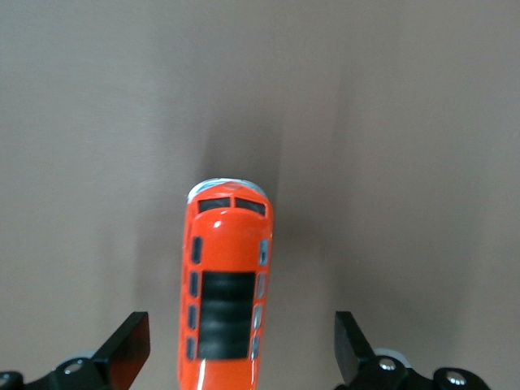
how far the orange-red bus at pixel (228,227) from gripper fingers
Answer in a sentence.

The Euclidean distance from the gripper fingertips to the orange-red bus at pixel (228,227) is 5.0 cm.

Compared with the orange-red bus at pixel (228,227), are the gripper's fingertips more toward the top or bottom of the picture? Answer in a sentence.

The gripper's fingertips are closer to the bottom edge than the orange-red bus at pixel (228,227).

